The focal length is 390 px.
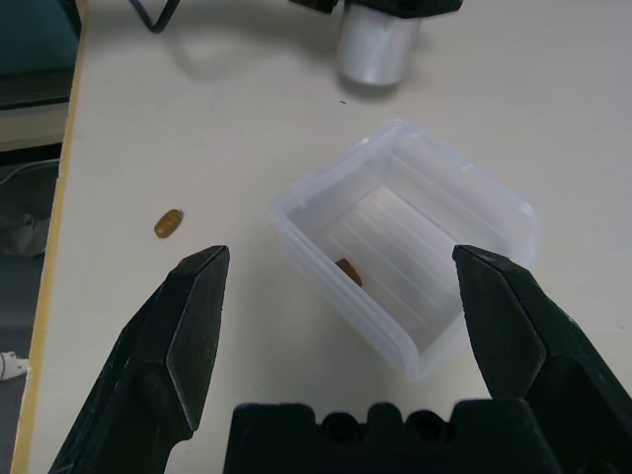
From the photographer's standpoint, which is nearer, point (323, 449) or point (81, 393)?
point (323, 449)

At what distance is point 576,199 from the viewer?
0.832 feet

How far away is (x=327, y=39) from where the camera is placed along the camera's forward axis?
1.201 ft

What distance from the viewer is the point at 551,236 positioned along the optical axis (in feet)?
0.770

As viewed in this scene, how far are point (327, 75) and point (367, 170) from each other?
135 mm

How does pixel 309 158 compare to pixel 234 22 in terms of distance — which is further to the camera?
pixel 234 22

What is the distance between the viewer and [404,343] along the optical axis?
0.182 metres

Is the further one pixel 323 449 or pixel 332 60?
pixel 332 60

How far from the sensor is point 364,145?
0.235 meters

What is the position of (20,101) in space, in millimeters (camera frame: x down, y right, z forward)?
(-413, -886, 1186)

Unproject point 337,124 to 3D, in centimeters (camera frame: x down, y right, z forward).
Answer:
(-8.3, 2.1, 29.1)

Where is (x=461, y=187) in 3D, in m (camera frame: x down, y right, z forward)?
(-0.031, 0.096, 0.244)

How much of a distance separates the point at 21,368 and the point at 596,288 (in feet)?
1.769

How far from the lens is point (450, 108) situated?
1.014ft

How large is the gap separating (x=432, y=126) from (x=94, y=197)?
0.782 ft

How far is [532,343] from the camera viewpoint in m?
0.080

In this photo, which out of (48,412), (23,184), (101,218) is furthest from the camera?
(23,184)

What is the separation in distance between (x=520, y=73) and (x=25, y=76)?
4.825ft

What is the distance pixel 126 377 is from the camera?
7.4 centimetres

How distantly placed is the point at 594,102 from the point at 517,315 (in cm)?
32.6

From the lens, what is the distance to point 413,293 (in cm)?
20.6

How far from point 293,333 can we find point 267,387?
0.029 meters

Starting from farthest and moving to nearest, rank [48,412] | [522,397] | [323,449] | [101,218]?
[101,218], [48,412], [522,397], [323,449]
